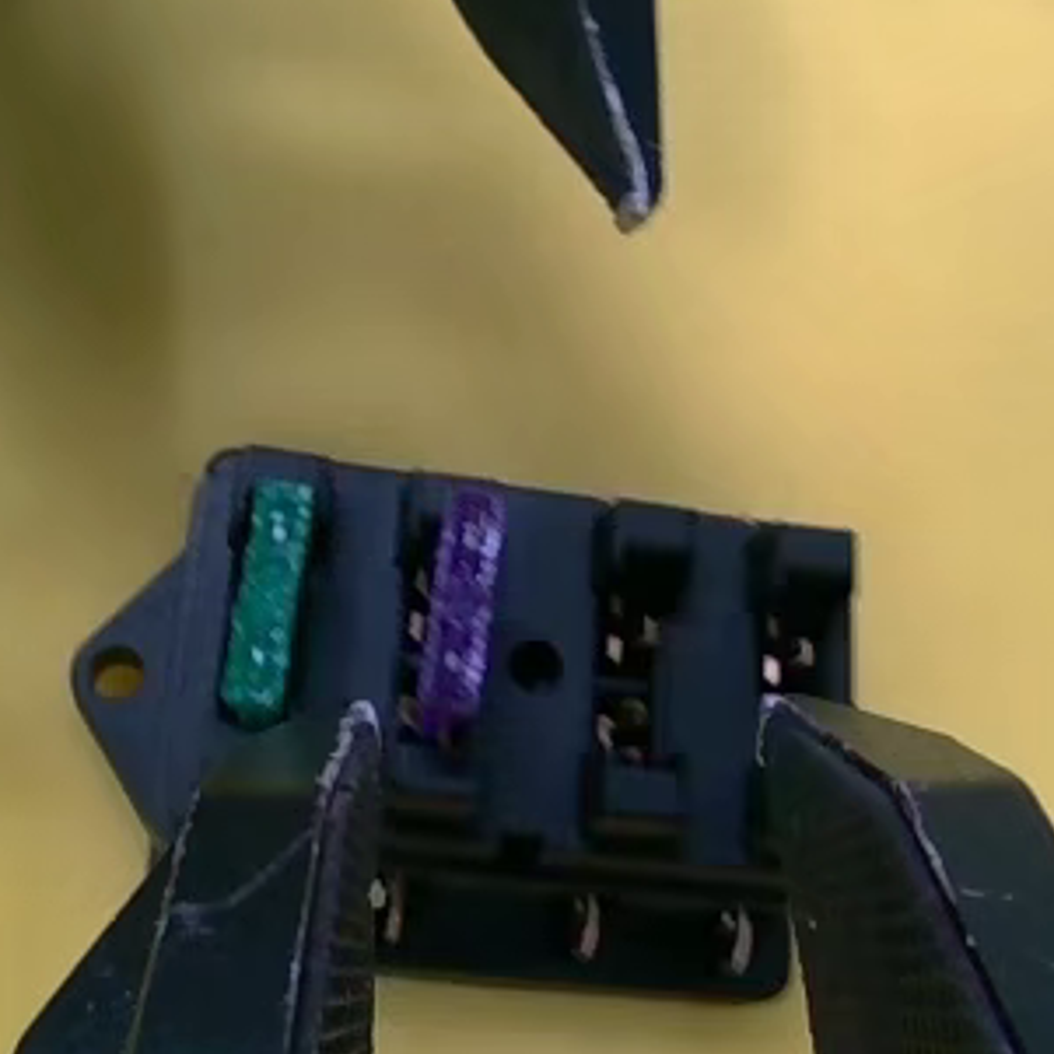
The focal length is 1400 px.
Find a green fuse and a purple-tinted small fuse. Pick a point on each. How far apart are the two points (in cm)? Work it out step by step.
Green fuse: at (260, 625), depth ≈ 13.2 cm
Purple-tinted small fuse: at (463, 586), depth ≈ 13.4 cm
Difference across the image ≈ 2.0 cm
Depth difference = 13.4 - 13.2 = 0.2 cm
Distance = sqrt(difference across the image^2 + depth difference^2) = sqrt(2.0^2 + 0.2^2) = 2.0 cm
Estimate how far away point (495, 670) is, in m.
0.137
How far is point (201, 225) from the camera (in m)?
0.165
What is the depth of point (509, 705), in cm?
13.7
